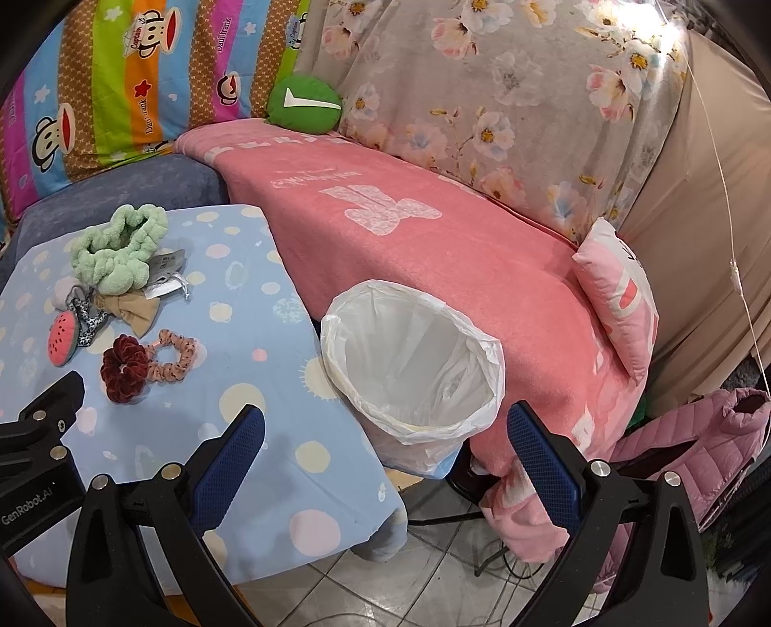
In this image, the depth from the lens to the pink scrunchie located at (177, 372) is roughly 271 millimetres.
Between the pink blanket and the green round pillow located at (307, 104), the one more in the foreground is the pink blanket.
